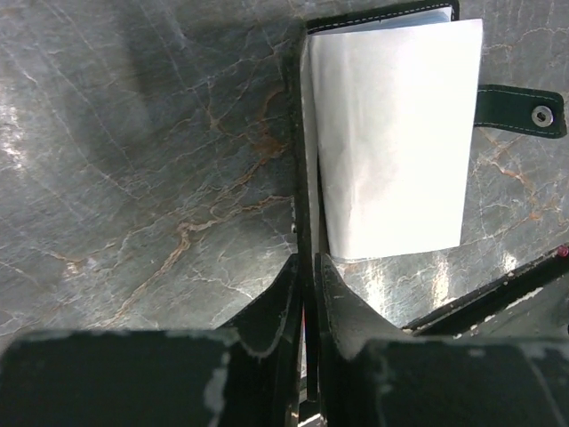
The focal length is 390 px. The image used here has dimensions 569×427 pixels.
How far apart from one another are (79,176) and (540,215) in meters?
0.279

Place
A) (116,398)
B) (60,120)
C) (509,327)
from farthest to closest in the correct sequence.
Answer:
(509,327) > (60,120) > (116,398)

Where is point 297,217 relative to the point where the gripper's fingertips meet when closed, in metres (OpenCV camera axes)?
(-0.004, -0.017, 0.023)

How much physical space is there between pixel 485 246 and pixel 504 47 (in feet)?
0.402

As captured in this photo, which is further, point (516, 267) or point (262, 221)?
point (516, 267)

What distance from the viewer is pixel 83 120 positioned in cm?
12.6

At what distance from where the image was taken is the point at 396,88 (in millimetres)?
136

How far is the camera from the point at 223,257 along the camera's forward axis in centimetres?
16.6

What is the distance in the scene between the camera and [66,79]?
0.395 feet

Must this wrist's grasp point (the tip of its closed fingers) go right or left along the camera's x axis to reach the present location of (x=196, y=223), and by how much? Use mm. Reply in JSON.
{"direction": "left", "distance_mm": 44}

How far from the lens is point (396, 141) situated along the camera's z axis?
14.6cm

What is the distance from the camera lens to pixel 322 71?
13.7 cm

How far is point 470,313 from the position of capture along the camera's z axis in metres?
0.274

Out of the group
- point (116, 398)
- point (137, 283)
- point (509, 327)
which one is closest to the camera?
point (116, 398)

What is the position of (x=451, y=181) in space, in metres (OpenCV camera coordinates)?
(0.069, -0.013, 0.155)

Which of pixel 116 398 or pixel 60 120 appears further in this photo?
pixel 60 120

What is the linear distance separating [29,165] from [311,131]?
9.4 cm

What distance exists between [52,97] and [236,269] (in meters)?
0.091

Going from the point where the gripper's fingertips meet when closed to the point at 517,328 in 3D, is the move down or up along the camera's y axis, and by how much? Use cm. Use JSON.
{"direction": "down", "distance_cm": 7.7}

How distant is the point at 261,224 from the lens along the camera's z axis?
16.7 cm

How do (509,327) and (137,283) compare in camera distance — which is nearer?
(137,283)

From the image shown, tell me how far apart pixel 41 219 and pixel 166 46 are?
70 millimetres

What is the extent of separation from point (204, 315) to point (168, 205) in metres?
0.054

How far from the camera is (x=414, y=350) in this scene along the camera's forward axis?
0.032 metres

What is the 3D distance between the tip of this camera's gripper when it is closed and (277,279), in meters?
0.036

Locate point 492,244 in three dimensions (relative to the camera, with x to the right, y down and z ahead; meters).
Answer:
(0.139, 0.020, 0.246)

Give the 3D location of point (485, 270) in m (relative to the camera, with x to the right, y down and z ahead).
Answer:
(0.139, 0.040, 0.255)
